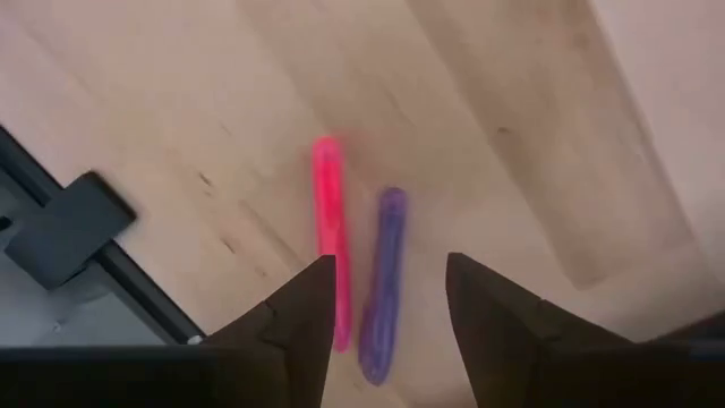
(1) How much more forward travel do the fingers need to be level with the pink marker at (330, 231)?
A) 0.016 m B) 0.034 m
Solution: B
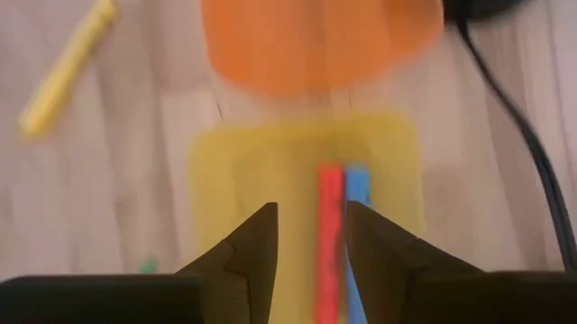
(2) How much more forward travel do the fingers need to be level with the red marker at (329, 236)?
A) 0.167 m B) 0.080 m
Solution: B
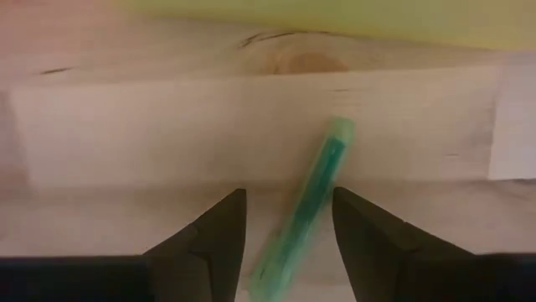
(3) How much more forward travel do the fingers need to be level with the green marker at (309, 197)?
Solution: 0.005 m
